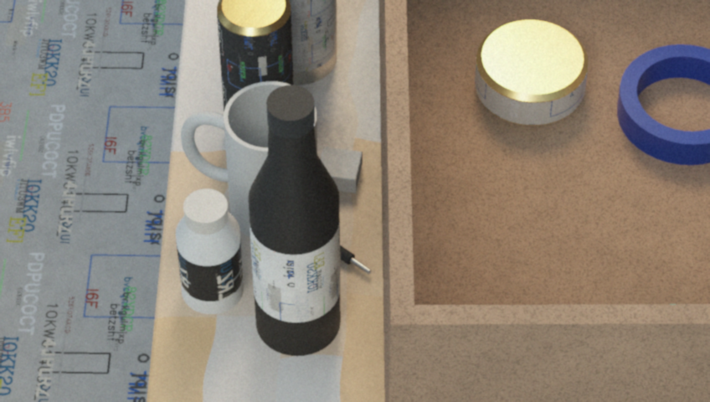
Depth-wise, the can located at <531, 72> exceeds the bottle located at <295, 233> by 0.23 m.
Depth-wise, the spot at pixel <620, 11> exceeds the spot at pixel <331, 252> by 0.28 m.
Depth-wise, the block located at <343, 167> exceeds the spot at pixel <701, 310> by 0.34 m.
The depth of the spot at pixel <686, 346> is 1.26 m.
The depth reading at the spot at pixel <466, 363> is 1.27 m.
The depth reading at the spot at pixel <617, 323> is 1.24 m.
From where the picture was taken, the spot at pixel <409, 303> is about 1.25 m away.
